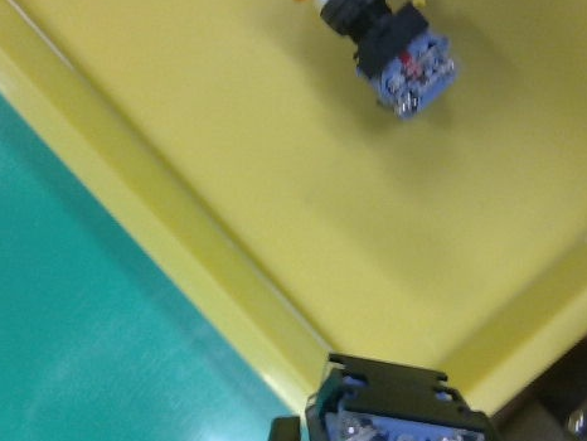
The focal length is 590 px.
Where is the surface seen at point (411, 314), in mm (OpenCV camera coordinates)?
(57, 45, 278)

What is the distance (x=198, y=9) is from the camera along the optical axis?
28.4 centimetres

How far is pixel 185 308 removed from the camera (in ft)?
0.963

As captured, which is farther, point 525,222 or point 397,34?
point 525,222

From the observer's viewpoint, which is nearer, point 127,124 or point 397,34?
point 397,34

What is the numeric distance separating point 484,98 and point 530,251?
0.244 ft

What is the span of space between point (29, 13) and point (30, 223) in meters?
0.102

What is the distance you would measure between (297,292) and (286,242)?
25mm

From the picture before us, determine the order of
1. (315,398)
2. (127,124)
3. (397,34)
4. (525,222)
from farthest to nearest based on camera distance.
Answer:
(127,124) > (525,222) > (397,34) > (315,398)

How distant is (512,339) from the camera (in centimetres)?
25.3

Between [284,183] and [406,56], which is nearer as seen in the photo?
[406,56]

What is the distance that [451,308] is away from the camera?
275 millimetres

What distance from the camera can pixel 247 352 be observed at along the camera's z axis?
261 millimetres

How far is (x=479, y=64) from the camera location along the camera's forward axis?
0.876ft

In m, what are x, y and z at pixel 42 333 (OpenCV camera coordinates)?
(-0.127, 0.057, 0.305)

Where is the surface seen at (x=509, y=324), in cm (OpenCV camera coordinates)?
(9.9, 4.8, 26.1)

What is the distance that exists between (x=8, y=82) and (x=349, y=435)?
227 millimetres

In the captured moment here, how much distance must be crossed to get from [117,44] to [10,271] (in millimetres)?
126

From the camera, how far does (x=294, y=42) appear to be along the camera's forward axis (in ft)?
0.913

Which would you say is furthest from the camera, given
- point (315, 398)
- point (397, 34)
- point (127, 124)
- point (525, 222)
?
point (127, 124)

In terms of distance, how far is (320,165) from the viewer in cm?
28.0

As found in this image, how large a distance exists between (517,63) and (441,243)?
0.090 metres

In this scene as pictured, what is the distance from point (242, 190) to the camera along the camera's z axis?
0.937 ft
